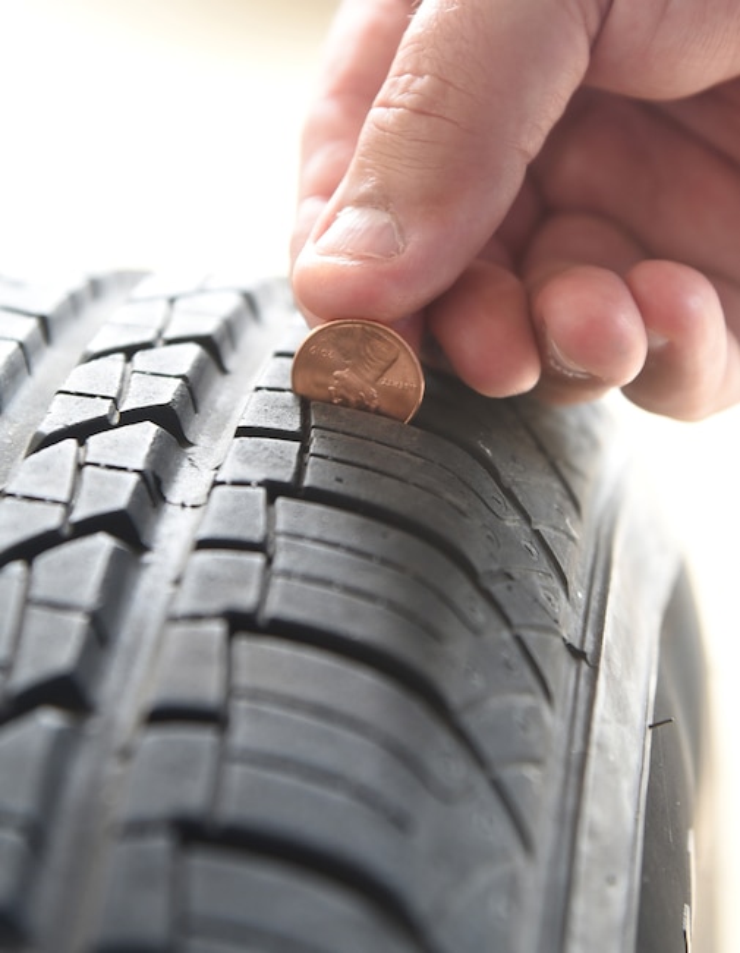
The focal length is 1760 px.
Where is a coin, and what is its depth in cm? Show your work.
Position in the image: (359, 368)
Edges: (296, 352), (422, 386)
Size in the image = √((422 - 296)² + (386 - 352)²) = 131 px
Real size ≈ 1.9 cm
Distance = focal length × real size / size in the image = 1760 × 1.9 / 131 = 25.5 cm
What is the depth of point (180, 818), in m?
0.20
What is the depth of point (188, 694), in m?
0.21
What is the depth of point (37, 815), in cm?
20.0
